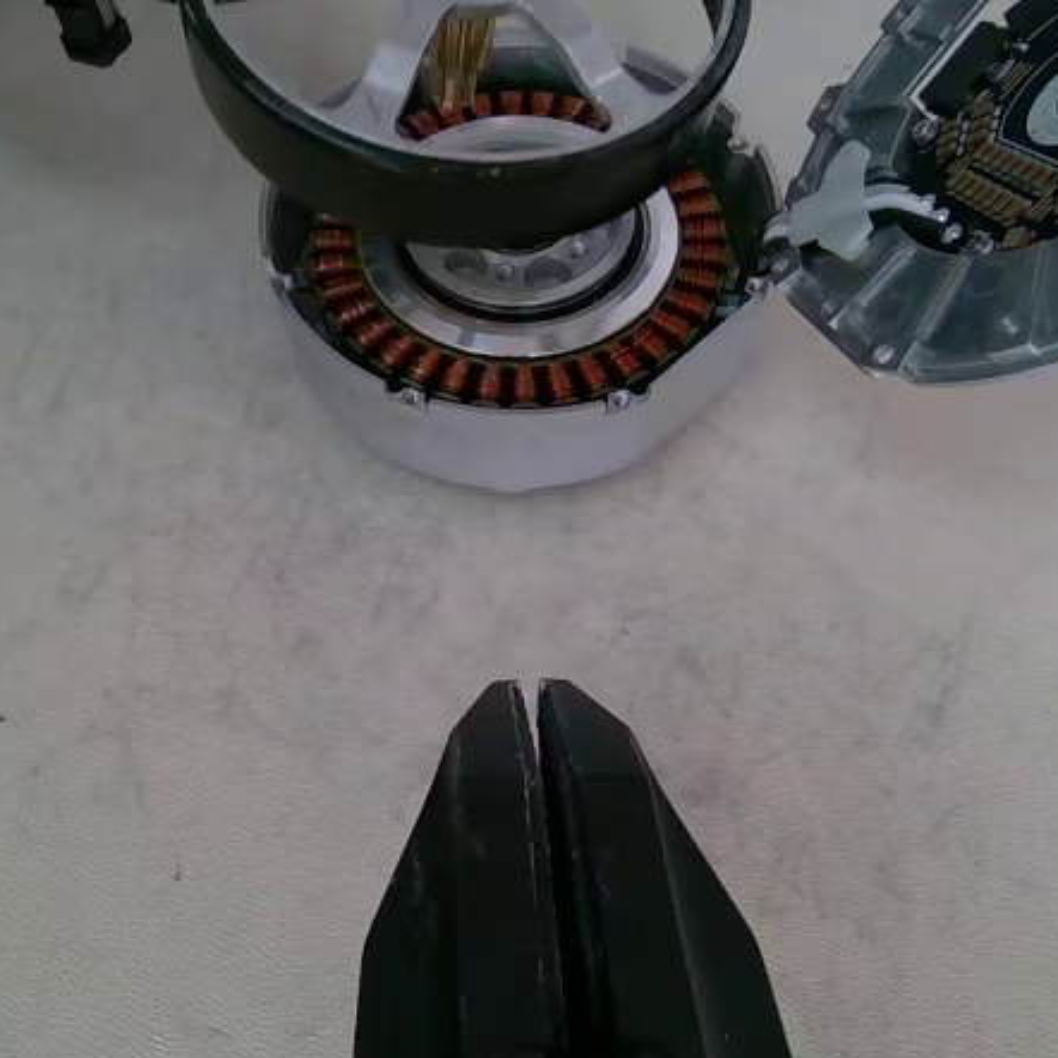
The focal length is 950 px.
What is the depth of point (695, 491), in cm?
17.5
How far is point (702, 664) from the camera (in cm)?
16.1
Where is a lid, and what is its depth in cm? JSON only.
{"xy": [403, 61], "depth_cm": 14.7}
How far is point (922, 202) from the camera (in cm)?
13.7
